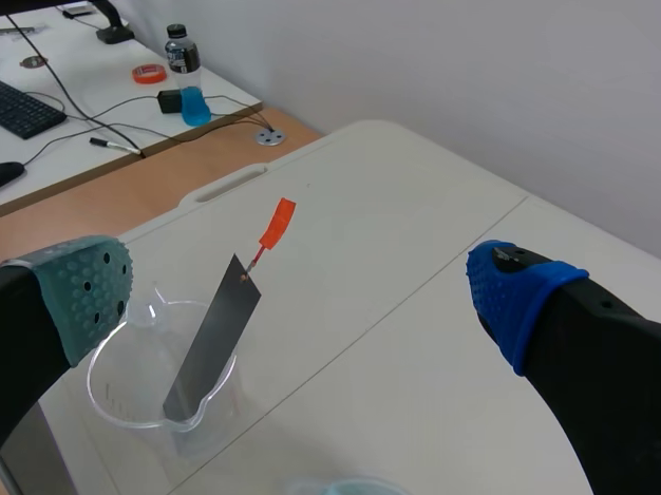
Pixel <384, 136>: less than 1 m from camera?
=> Yes
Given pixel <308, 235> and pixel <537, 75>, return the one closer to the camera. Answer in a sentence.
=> Looking at pixel <308, 235> and pixel <537, 75>, the camera sits closer to pixel <308, 235>.
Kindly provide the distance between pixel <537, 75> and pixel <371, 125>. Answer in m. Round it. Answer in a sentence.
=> The actual distance between pixel <537, 75> and pixel <371, 125> is close to 0.24 m.
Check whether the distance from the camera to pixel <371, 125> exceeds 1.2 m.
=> No
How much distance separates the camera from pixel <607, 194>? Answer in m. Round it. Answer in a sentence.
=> From the lens, pixel <607, 194> is about 0.58 m away.
